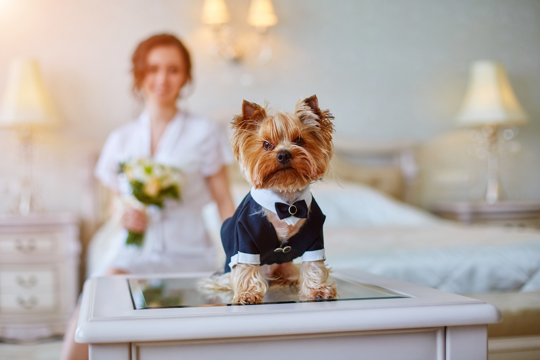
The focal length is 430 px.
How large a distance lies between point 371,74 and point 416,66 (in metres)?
0.46

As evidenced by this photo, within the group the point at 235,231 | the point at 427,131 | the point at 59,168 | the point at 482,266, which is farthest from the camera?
the point at 427,131

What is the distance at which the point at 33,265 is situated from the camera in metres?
2.62

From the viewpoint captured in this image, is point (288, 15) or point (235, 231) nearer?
point (235, 231)

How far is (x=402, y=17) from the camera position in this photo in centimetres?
391

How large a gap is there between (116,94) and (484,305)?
10.4 ft

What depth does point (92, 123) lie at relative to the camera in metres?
3.29

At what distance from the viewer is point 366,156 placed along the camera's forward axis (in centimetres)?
378

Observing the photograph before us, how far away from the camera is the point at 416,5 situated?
3.93 meters

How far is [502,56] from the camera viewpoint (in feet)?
13.4

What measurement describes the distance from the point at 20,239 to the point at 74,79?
130cm

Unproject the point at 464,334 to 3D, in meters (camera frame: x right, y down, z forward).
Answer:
(0.31, 0.25, 0.69)

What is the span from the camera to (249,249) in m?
0.74

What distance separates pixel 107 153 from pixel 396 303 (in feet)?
5.13

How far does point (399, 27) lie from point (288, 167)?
3.68 meters

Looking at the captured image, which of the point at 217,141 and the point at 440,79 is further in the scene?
the point at 440,79

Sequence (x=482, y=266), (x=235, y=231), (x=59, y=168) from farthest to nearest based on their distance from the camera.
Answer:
(x=59, y=168)
(x=482, y=266)
(x=235, y=231)

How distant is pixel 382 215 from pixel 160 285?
7.42 ft

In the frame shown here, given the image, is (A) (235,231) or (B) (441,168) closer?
(A) (235,231)

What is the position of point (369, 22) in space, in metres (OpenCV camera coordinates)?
(0.89, -1.41, 3.85)

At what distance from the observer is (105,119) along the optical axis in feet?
10.9

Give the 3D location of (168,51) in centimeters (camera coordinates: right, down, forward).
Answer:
(-40, -51, 169)

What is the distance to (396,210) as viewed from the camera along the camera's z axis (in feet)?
9.75
